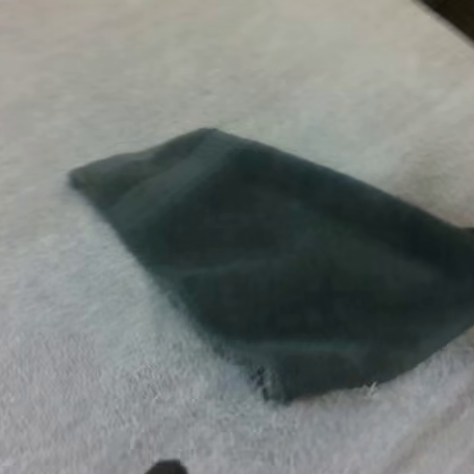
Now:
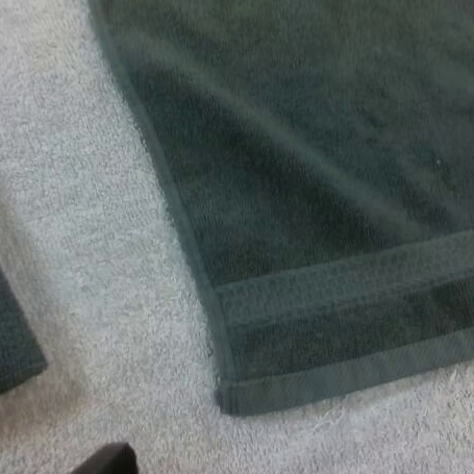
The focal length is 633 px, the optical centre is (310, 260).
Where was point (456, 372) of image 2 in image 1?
out of view
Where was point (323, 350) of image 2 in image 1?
out of view
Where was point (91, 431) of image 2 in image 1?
out of view
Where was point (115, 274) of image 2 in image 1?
out of view
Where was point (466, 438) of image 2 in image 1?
out of view
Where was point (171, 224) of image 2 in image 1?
out of view
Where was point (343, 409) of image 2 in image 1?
out of view
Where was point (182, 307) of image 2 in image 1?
out of view
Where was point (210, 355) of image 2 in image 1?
out of view
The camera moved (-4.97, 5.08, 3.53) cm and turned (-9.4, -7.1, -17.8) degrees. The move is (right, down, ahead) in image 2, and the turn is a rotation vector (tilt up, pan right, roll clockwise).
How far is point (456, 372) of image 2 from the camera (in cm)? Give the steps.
Same point in image 1: out of view, so can't triangulate
Depth by eye: about 33.6 cm
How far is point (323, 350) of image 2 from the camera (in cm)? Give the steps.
Same point in image 1: out of view, so can't triangulate
Depth by eye: about 32.2 cm
